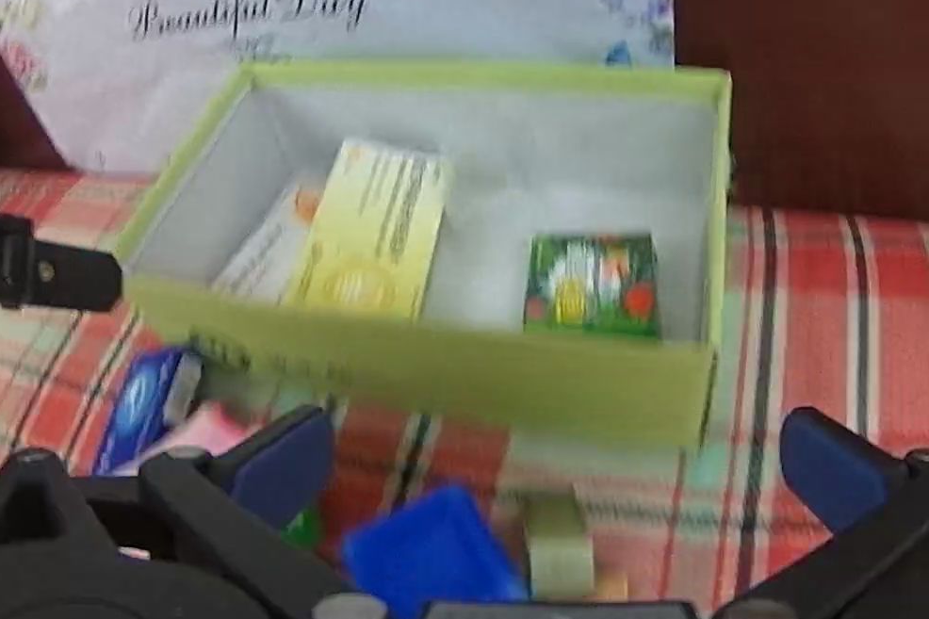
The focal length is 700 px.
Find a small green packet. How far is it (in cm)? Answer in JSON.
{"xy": [594, 285], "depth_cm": 33.7}
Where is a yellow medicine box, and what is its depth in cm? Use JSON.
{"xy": [377, 244], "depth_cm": 35.2}
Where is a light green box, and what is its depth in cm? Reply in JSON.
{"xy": [458, 374], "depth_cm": 27.6}
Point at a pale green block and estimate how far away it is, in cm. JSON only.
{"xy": [557, 541], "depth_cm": 23.0}
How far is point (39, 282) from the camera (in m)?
0.143
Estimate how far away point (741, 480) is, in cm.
29.0
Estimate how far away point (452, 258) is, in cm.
37.8
